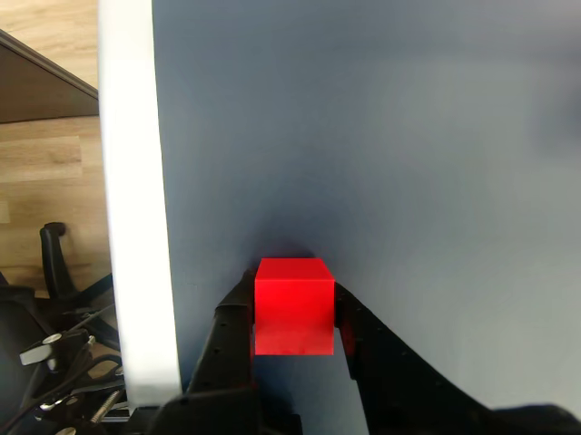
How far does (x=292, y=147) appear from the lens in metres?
0.162

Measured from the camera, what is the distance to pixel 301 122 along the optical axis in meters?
0.160

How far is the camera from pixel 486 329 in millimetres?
172

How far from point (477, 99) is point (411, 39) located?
63 millimetres

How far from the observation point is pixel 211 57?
15.6 centimetres

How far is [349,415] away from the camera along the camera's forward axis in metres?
0.175

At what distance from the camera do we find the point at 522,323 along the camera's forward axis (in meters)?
0.172

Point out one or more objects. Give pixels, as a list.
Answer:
- red cube [292, 304]

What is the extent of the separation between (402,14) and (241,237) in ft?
0.638

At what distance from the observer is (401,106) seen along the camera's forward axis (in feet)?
0.521

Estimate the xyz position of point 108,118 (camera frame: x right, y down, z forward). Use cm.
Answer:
(-12.5, -7.1, 15.9)

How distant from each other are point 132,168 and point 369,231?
180 millimetres

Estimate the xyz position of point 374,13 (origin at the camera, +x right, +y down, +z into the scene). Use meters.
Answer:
(0.063, -0.142, 0.153)

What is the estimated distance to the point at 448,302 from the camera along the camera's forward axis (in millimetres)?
170

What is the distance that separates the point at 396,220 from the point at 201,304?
0.160 m
